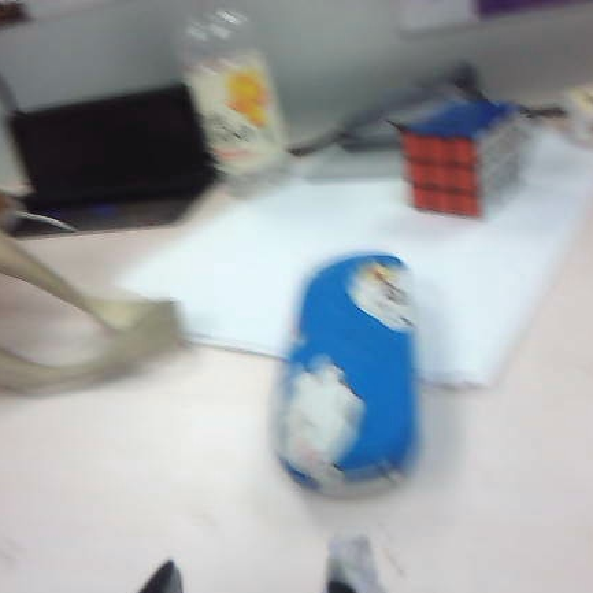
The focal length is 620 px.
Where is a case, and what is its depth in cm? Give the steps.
Position in the image: (349, 370)
Endpoints: (281, 373), (418, 373)
Apparent size = 418 - 281 = 137 px
Physical size ≈ 6.3 cm
Depth = focal length * physical size / apparent size = 620 * 6.3 / 137 = 28.5 cm
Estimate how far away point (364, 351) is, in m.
0.280
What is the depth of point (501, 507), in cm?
23.7
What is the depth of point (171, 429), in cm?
32.1
